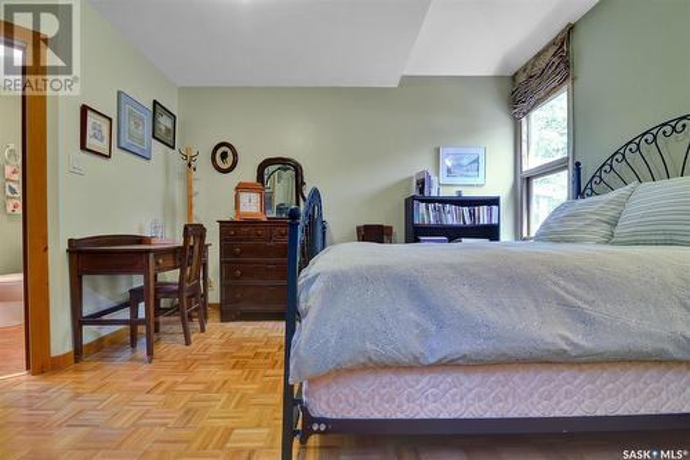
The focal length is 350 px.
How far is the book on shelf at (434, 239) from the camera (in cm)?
321.5
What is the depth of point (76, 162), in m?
2.135
